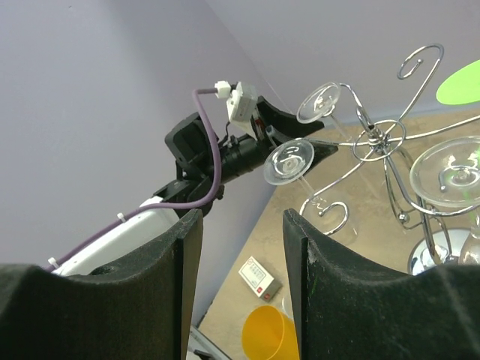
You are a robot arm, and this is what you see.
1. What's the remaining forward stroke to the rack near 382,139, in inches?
5.8 in ahead.
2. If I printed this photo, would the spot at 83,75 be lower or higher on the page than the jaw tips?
The spot at 83,75 is higher in the photo.
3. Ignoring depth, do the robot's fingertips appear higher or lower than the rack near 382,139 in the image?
In the image, the robot's fingertips appear lower than the rack near 382,139.
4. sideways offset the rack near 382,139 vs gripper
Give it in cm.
Roughly 14.6 cm to the right.
